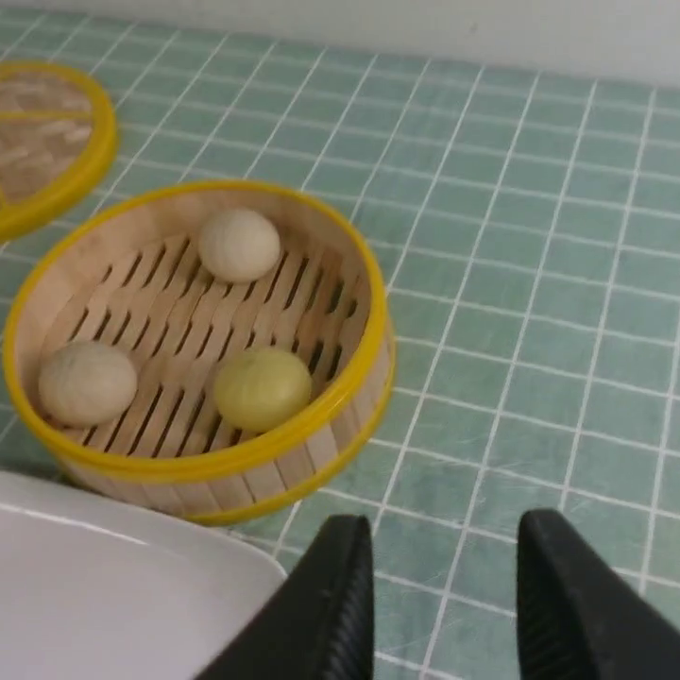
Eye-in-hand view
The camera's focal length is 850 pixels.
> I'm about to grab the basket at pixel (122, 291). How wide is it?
216 mm.
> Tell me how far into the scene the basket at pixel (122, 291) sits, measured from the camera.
574 mm.
